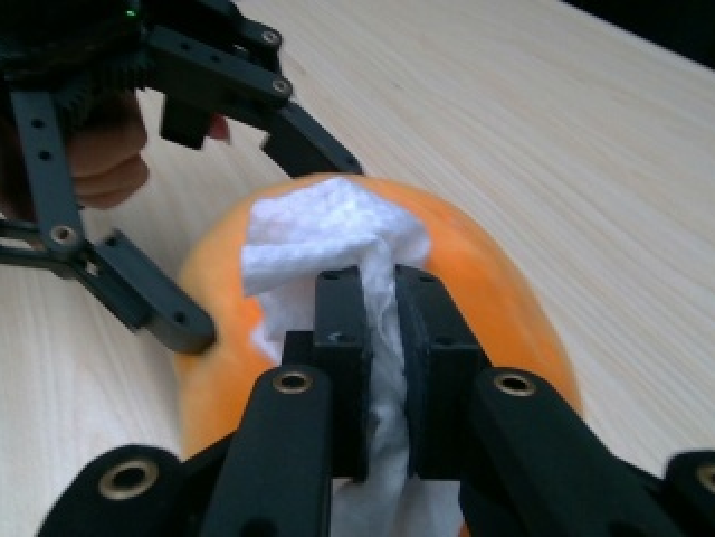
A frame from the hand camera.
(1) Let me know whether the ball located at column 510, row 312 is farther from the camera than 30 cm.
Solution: No.
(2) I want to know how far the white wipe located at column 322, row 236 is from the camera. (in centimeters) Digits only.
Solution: 10.7
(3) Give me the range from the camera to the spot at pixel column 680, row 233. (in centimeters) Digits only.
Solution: 29.6
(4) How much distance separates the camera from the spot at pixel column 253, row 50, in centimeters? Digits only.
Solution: 17.9
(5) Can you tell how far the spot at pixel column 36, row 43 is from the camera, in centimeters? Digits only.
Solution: 13.5
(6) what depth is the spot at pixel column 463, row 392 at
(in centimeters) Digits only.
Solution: 7.4
